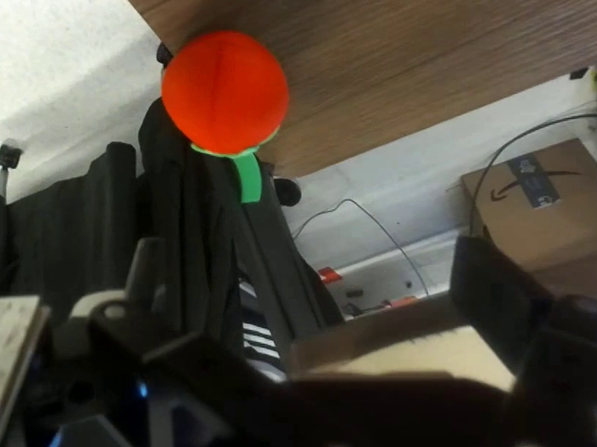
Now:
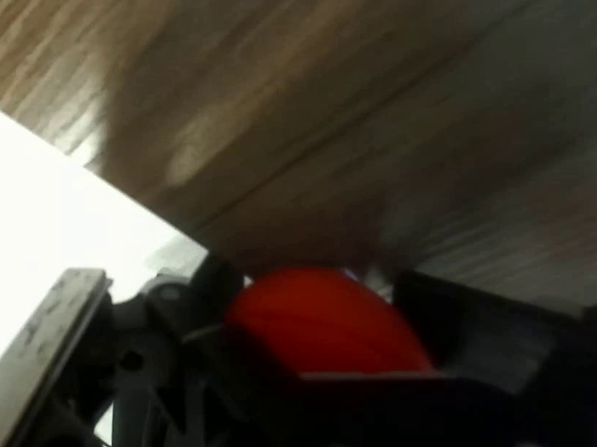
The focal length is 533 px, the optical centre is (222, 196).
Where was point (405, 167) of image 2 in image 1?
out of view
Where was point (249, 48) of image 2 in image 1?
out of view
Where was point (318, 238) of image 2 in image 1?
[223, 24]
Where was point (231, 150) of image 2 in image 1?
out of view
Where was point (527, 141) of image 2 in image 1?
out of view
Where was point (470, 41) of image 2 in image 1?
out of view
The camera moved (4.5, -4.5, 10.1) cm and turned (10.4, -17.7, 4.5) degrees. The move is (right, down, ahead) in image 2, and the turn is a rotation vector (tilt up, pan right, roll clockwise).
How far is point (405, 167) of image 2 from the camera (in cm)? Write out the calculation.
Same point in image 1: out of view, so can't triangulate
Depth by eye ~ 11.1 cm
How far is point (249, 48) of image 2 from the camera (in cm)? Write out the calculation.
Same point in image 1: out of view, so can't triangulate
Depth by eye ~ 9.5 cm
